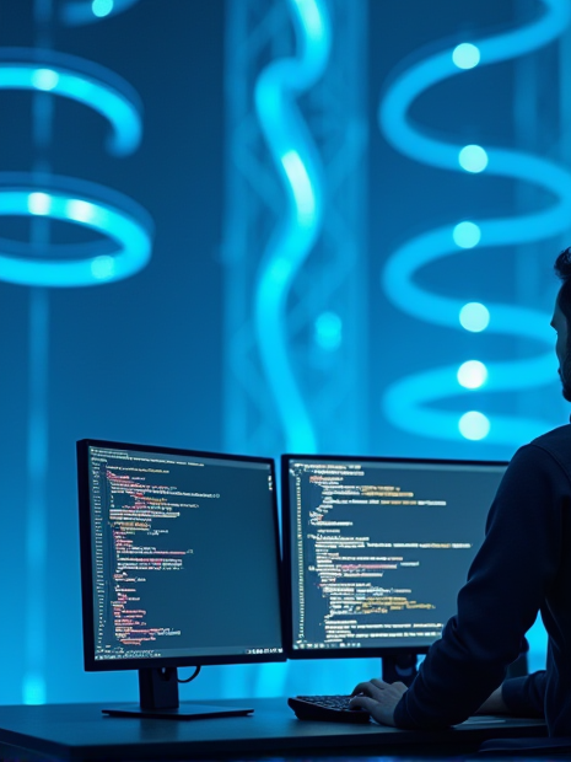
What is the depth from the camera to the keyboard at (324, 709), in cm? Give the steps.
Edges: (294, 713), (369, 713)
Actual size across the line of sight: about 12.8 cm
Apparent size = 369 - 294 = 75 px
Focal length: about 1170 px
Depth = focal length * actual size / apparent size = 1170 * 12.8 / 75 = 199.7 cm
